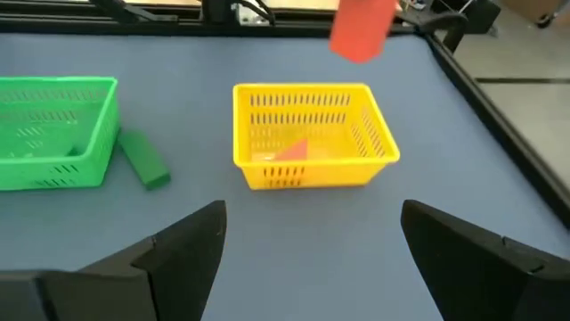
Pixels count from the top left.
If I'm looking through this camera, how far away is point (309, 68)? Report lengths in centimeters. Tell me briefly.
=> In camera coordinates, point (309, 68) has a depth of 43.4 cm.
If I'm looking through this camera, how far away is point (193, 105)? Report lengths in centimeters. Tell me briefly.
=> In camera coordinates, point (193, 105) has a depth of 36.1 cm.
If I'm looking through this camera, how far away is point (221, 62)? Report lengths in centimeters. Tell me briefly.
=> In camera coordinates, point (221, 62) has a depth of 42.3 cm.
